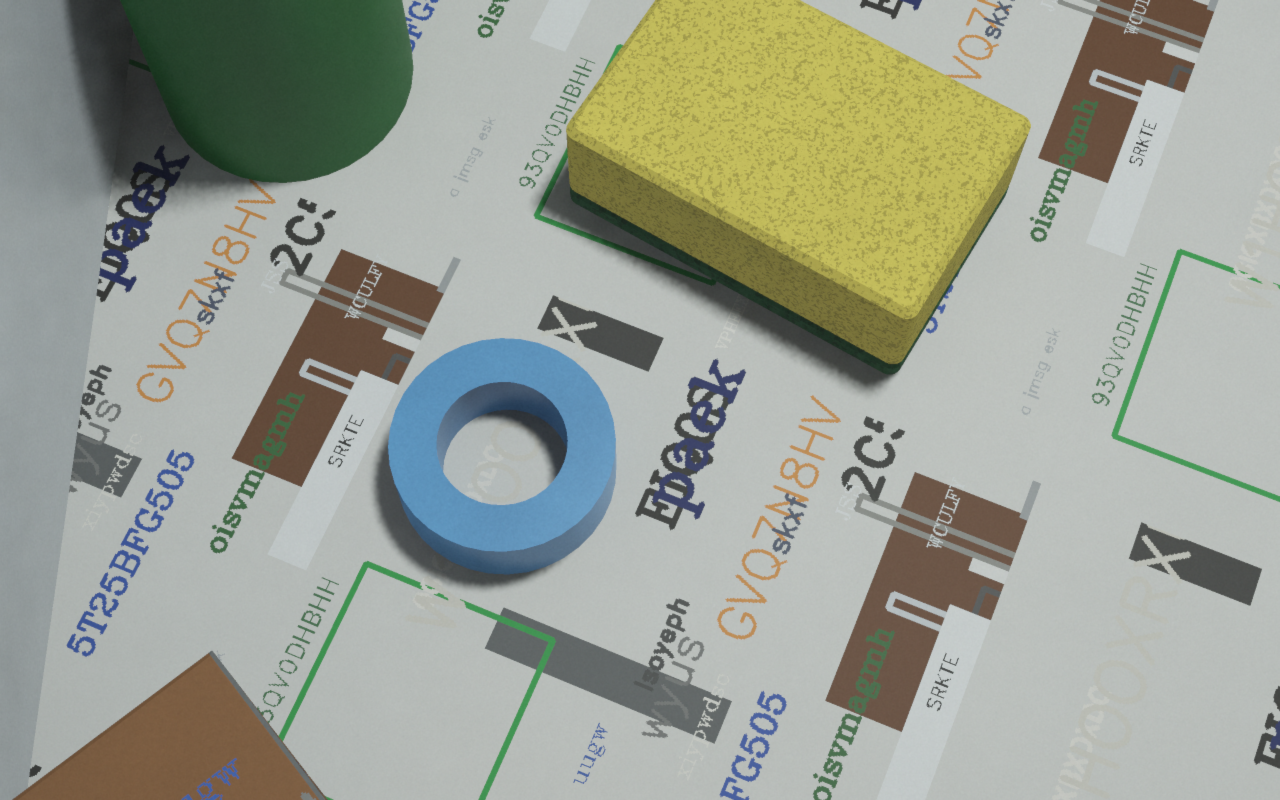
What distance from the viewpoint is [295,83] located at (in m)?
0.496

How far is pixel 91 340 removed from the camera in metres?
0.523

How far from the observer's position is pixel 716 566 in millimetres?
501

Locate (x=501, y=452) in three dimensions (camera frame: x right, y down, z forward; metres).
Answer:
(-0.035, 0.013, 0.512)

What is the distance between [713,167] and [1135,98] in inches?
5.11

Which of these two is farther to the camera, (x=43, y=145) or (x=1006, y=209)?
(x=1006, y=209)

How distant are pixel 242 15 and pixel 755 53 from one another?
12.9 cm

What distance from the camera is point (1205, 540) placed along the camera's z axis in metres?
0.504

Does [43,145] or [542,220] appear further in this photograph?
[542,220]

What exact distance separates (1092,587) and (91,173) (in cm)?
27.4

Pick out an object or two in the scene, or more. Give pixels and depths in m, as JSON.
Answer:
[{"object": "sponge", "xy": [796, 165], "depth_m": 0.499}]

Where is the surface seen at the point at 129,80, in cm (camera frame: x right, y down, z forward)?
(-13.9, -8.7, 55.1)

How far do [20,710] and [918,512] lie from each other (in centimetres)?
22.2

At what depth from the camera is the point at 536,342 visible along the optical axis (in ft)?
1.649

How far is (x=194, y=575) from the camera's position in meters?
0.500

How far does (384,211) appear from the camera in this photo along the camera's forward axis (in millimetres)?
537

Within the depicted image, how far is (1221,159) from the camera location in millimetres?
543
